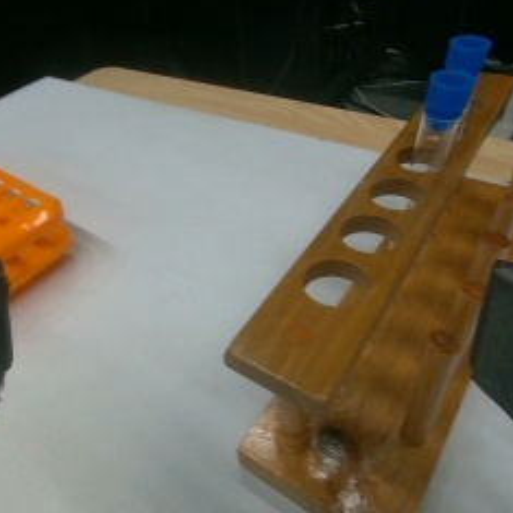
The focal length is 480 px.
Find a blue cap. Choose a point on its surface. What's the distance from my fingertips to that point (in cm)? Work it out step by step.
Where the fingertips would meet: at (228, 278), depth ≈ 11.2 cm
Blue cap: at (450, 88), depth ≈ 17.9 cm
Ahead = object depth - fingertip depth = 17.9 - 11.2 = 6.7 cm
Right of the fingertips ≈ 8.9 cm
Down from the fingertips ≈ -6.8 cm
Straight-line distance = √(ahead² + right² + down²) = √(6.7² + 8.9² + (-6.8)²) = 13.1 cm
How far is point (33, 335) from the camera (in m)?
0.282
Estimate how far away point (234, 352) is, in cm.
14.9
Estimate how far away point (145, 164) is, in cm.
41.7
